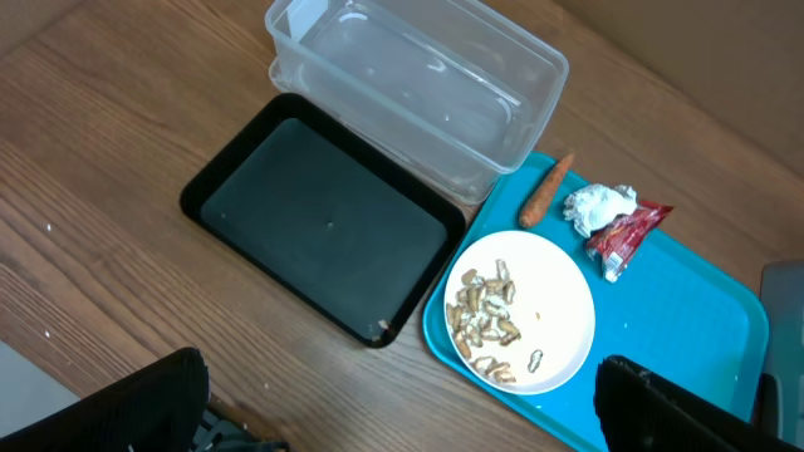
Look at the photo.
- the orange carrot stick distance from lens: 50 centimeters
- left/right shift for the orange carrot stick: right 16 centimeters
